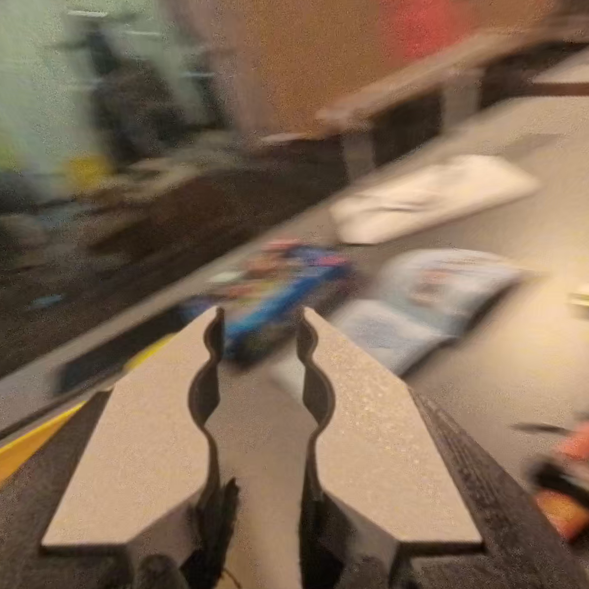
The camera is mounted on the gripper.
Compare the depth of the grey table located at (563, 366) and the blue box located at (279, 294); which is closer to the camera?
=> The grey table, I think.
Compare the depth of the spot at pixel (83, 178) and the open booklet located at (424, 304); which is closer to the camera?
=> The open booklet located at (424, 304), I think.
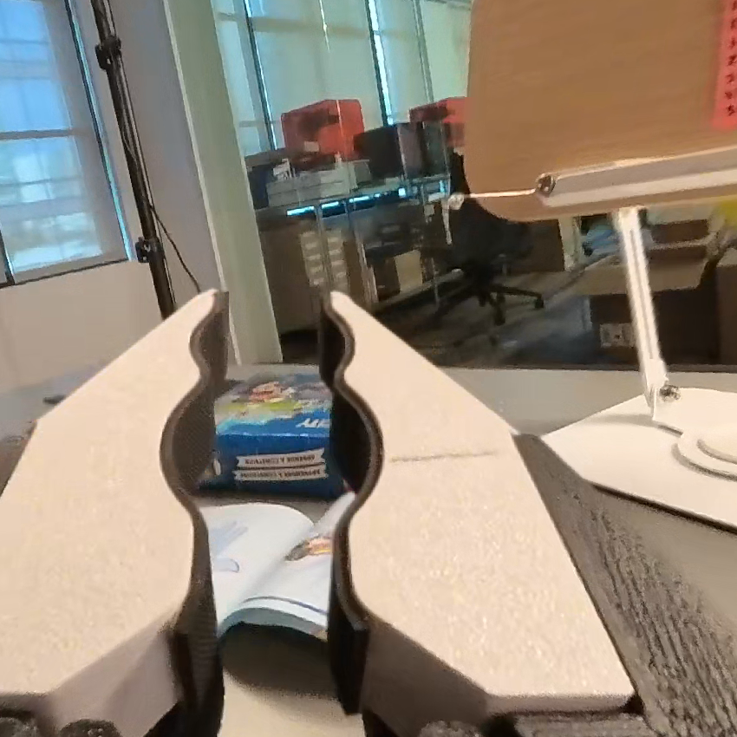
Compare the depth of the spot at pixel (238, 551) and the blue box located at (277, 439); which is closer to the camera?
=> The spot at pixel (238, 551), I think.
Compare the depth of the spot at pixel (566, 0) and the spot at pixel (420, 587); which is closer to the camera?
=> The spot at pixel (420, 587), I think.
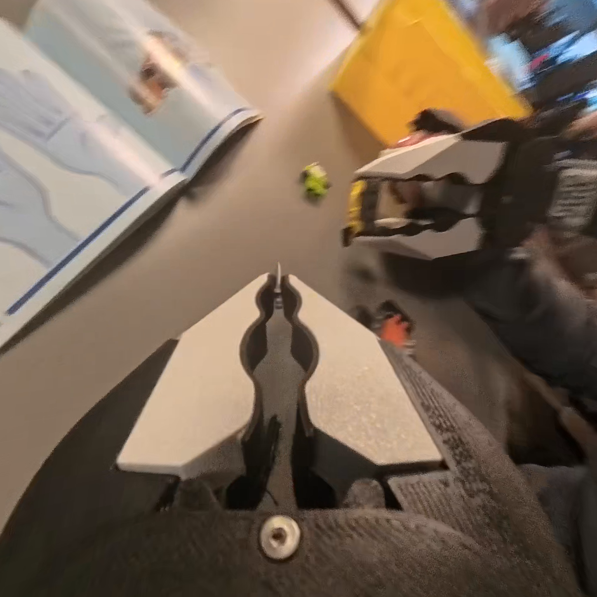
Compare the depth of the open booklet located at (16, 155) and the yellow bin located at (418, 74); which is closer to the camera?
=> The open booklet, I think.
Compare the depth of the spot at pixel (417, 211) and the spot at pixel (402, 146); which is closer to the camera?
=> The spot at pixel (402, 146), I think.
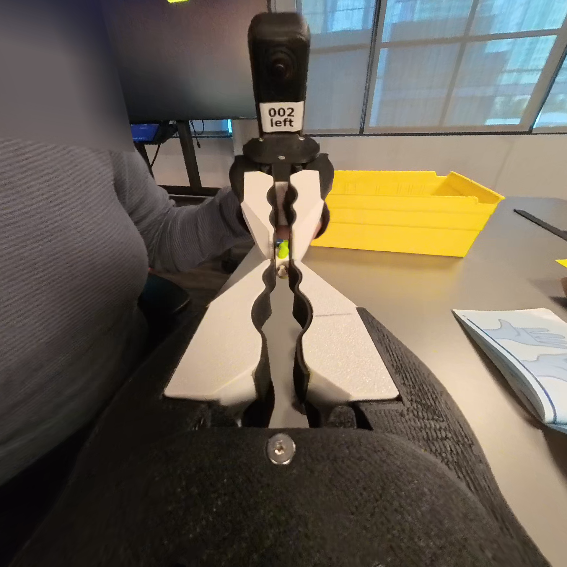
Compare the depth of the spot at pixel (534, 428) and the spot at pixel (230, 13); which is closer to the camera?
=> The spot at pixel (534, 428), I think.
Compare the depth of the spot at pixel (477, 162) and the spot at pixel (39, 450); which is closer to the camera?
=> The spot at pixel (39, 450), I think.
